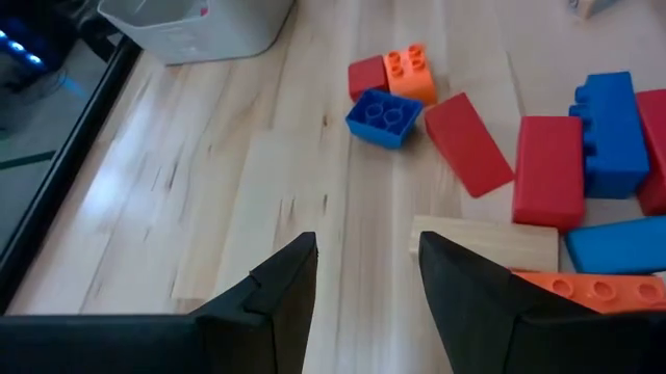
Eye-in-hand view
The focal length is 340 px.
length of the long blue block at (607, 110)	7 cm
